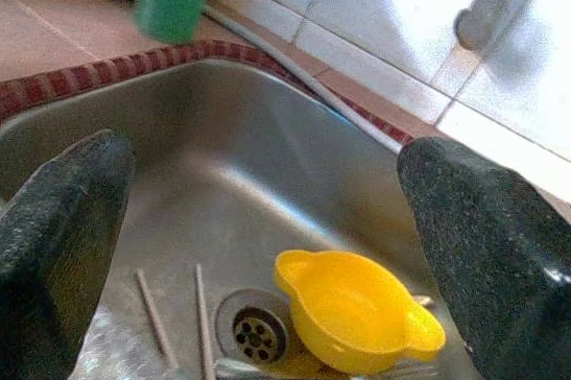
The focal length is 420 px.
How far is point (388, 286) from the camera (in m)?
0.356
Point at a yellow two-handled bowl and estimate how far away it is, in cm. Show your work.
Location: (356, 310)
Edges: (309, 352), (390, 272)
Apparent size = sqrt((390 - 309)^2 + (352 - 272)^2) = 114 px
Real size ≈ 9.7 cm
Depth = focal length * real size / apparent size = 420 * 9.7 / 114 = 35.7 cm
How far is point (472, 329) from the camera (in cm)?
7.2
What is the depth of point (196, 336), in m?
0.339
